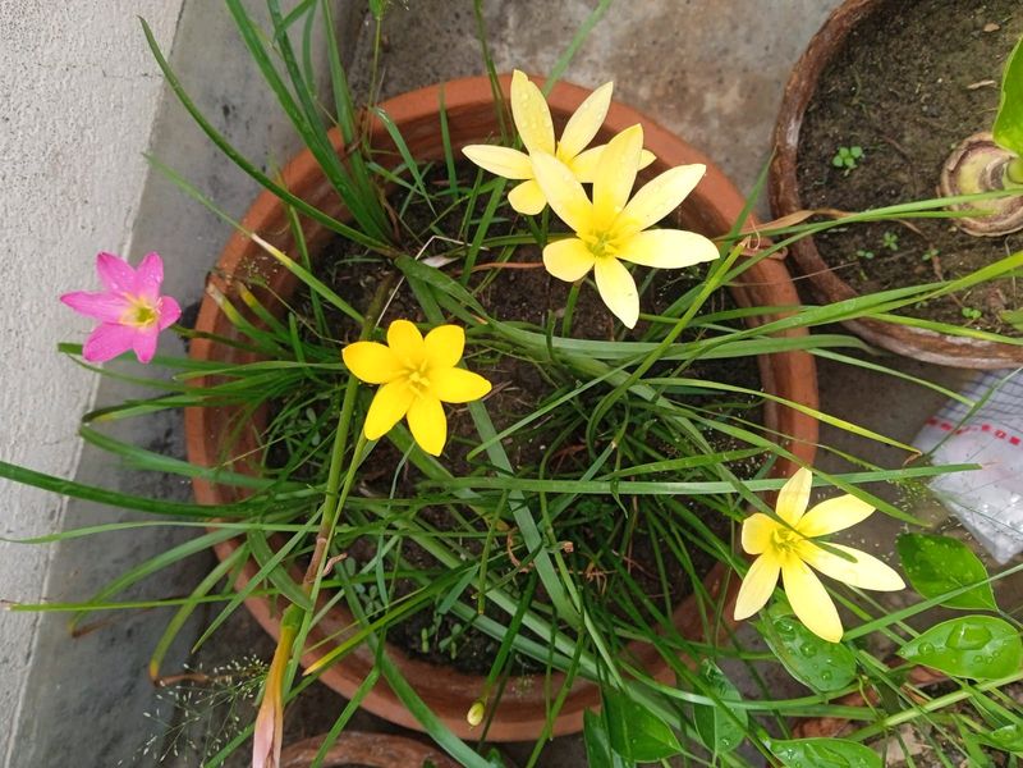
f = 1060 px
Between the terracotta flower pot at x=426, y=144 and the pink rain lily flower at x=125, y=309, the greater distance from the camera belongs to the terracotta flower pot.
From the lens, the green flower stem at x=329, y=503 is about 45cm away.
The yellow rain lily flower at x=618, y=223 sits 41cm from the camera.
